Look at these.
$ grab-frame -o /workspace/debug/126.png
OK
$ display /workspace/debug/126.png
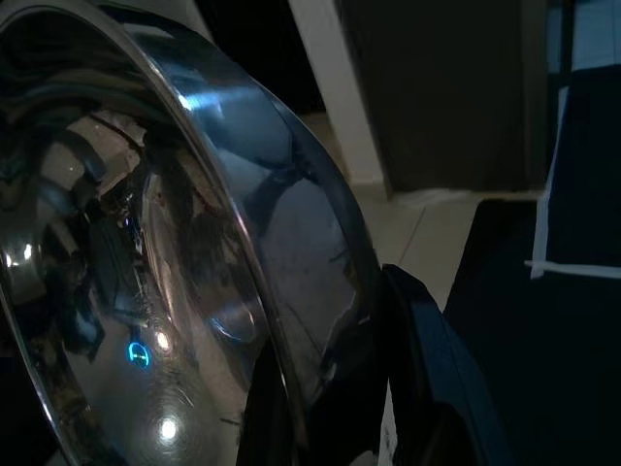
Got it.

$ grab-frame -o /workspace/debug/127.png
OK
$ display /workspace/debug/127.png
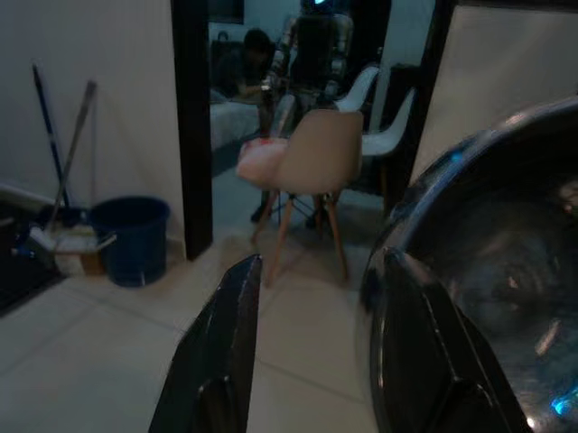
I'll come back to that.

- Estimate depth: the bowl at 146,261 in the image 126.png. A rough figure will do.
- It's 159 mm away.
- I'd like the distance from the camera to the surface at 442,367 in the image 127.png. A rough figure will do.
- 69 mm.
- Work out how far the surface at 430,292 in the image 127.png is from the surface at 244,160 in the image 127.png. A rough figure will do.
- Close to 1133 mm.
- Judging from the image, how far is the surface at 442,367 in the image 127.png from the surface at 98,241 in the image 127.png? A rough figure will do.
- approx 1382 mm
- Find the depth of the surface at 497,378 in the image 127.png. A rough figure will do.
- Looks like 67 mm.
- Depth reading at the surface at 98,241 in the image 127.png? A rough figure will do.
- Its depth is about 1265 mm.
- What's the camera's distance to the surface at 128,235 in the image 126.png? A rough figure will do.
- The camera is 158 mm from the surface at 128,235 in the image 126.png.
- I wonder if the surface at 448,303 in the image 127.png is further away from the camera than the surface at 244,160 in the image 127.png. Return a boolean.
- False
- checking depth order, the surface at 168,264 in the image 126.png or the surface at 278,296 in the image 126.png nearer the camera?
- Pretty sure it's the surface at 278,296 in the image 126.png.
